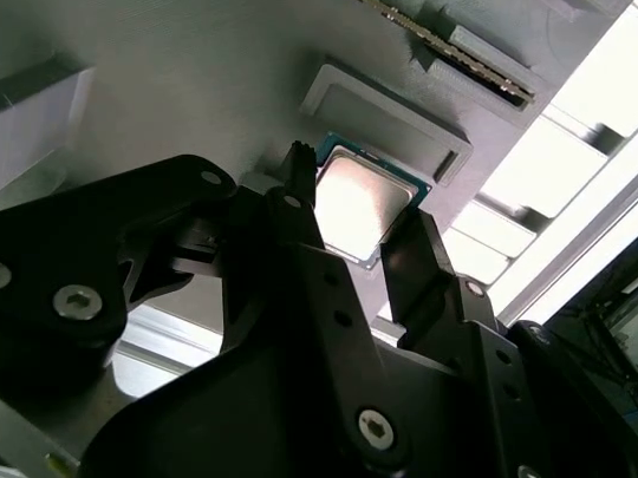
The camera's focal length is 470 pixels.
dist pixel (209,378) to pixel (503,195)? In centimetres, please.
15.2 centimeters.

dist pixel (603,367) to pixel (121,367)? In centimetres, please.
110.6 centimeters.

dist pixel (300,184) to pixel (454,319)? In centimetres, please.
5.4 centimeters.

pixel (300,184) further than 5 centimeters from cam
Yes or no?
Yes.

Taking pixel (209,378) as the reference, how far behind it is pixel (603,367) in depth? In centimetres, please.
96.9 centimeters.

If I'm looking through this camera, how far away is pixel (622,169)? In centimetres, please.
17.8 centimeters.

